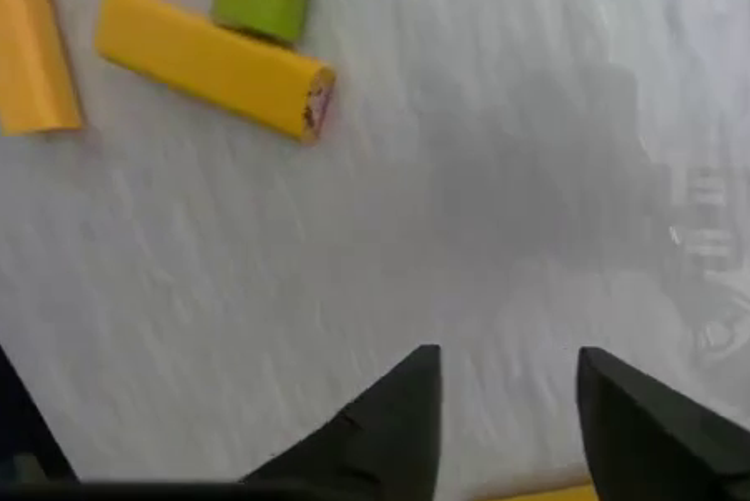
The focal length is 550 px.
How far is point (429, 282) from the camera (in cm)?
19.1
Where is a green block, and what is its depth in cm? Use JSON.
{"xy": [258, 2], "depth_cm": 16.0}
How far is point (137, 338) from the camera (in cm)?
22.7
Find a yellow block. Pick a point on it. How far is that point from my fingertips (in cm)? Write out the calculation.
Where the fingertips would meet: at (511, 372), depth ≈ 10.9 cm
Yellow block: at (270, 84), depth ≈ 16.7 cm
Ahead = object depth − fingertip depth = 16.7 − 10.9 = 5.8 cm
Right of the fingertips ≈ -6.9 cm
Down from the fingertips ≈ -7.9 cm
Straight-line distance = √(ahead² + right² + down²) = √(5.8² + (-6.9)² + (-7.9)²) = 12.0 cm
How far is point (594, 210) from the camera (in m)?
0.172
